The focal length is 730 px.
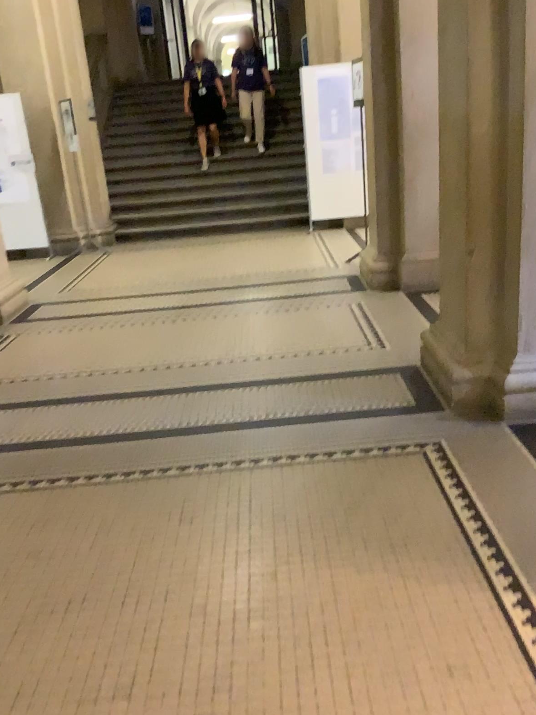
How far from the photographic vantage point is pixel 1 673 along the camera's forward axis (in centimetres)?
202

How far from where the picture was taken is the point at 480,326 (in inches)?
135

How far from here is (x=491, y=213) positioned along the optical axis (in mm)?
3287

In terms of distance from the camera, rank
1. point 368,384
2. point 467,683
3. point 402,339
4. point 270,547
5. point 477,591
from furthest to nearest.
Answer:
point 402,339
point 368,384
point 270,547
point 477,591
point 467,683

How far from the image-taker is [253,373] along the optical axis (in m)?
4.20

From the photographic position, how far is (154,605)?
88.3 inches

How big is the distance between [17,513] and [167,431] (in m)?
0.84

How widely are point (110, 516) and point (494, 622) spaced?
1.48m

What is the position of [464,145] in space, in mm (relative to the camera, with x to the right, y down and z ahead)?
(897, -968, 3338)

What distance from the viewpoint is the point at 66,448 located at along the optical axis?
3437mm

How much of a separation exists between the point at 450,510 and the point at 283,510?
611mm

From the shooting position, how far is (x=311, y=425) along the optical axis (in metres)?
3.44

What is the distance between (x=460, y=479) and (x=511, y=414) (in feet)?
2.25

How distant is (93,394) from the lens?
13.5 ft

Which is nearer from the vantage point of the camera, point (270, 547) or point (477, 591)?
point (477, 591)

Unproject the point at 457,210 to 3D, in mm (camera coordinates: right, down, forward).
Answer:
(921, -715, 3544)

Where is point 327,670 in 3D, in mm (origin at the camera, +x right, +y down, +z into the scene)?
(158, 825, 1907)

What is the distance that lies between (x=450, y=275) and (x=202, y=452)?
158cm

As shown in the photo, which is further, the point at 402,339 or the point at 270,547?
the point at 402,339

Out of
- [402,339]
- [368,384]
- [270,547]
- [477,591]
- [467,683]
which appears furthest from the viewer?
[402,339]

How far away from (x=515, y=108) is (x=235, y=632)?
2.38 meters

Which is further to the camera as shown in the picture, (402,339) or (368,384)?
(402,339)

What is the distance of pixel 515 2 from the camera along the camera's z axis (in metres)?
2.91
